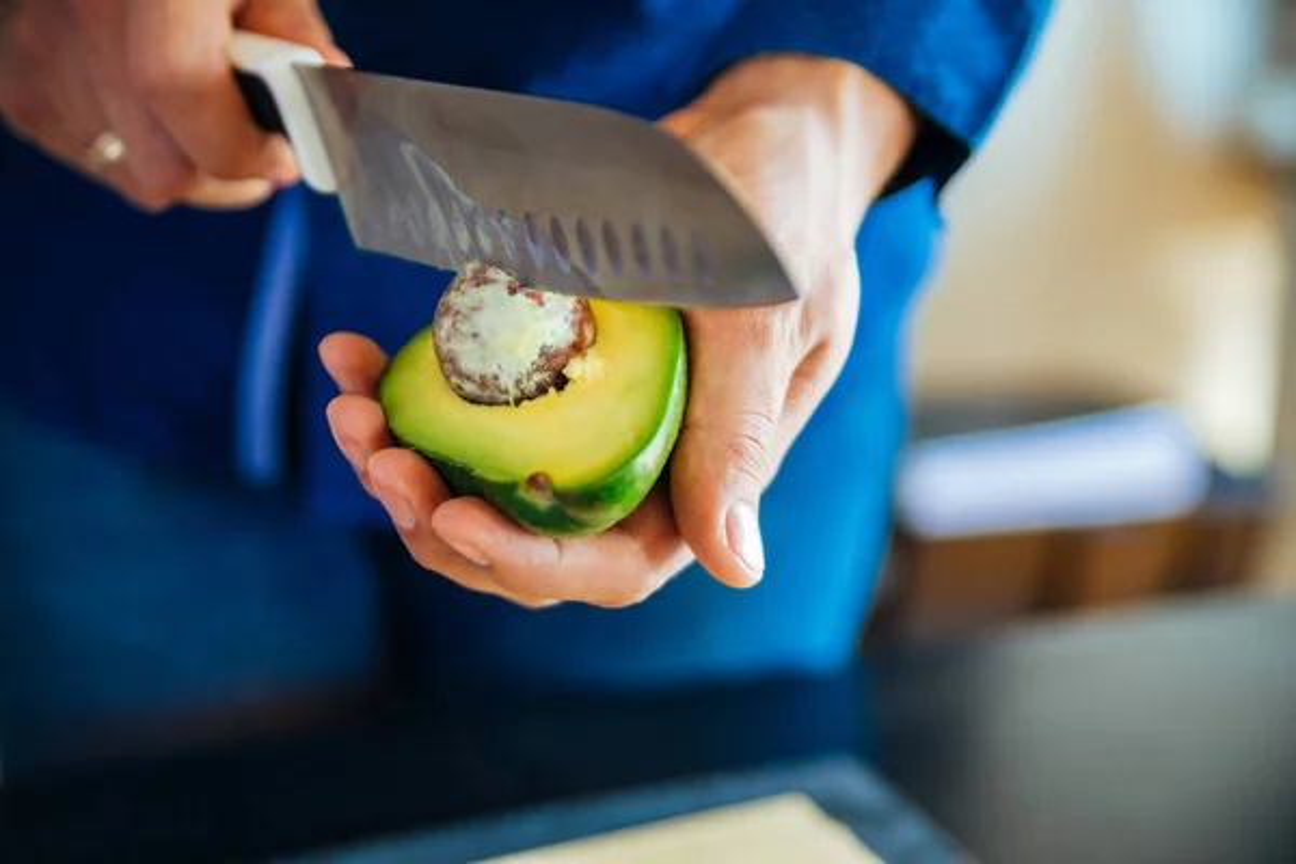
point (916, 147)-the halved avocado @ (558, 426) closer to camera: The halved avocado @ (558, 426)
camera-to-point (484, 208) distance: 60.1 cm
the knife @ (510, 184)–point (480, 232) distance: 2.0 cm
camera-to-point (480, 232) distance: 60.4 cm
